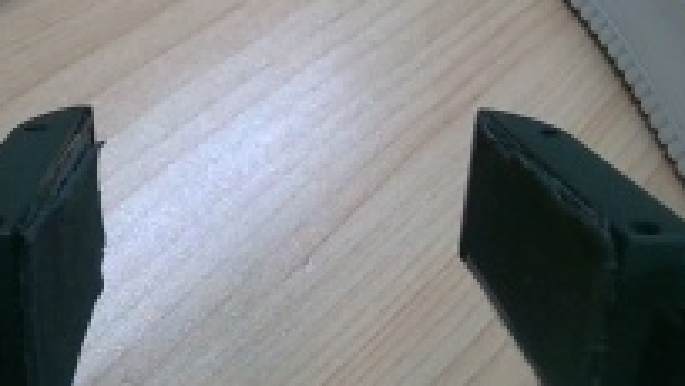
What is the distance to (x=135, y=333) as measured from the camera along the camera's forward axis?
153 mm

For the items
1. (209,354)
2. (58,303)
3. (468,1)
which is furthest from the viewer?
(468,1)

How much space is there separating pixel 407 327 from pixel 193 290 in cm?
5.1

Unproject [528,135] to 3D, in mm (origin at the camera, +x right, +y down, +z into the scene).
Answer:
(25, -8, 104)

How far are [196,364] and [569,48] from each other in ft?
0.498

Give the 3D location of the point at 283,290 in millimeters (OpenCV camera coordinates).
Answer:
(-14, 22, 168)

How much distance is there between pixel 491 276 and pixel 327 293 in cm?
7.1

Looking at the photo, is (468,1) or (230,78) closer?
(230,78)

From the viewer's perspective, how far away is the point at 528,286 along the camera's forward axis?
3.84 inches

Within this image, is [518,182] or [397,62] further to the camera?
[397,62]

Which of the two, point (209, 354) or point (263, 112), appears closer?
point (209, 354)

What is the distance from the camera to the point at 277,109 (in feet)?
0.624

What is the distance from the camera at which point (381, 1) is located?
0.718 ft

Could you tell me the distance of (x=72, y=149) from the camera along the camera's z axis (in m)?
0.092

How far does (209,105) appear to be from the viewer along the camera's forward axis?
184mm

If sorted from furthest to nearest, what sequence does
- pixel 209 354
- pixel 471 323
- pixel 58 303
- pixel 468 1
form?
pixel 468 1 → pixel 471 323 → pixel 209 354 → pixel 58 303

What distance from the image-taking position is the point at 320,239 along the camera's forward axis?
17.7cm

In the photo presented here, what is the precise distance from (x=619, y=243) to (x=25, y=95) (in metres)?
0.141

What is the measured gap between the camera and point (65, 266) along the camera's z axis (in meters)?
0.085

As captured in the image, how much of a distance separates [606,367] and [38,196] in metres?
0.067

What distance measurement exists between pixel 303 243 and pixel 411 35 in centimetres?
7.7

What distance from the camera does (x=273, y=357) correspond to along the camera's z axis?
161mm

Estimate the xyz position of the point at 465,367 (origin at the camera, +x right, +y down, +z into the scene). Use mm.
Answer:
(27, 40, 175)
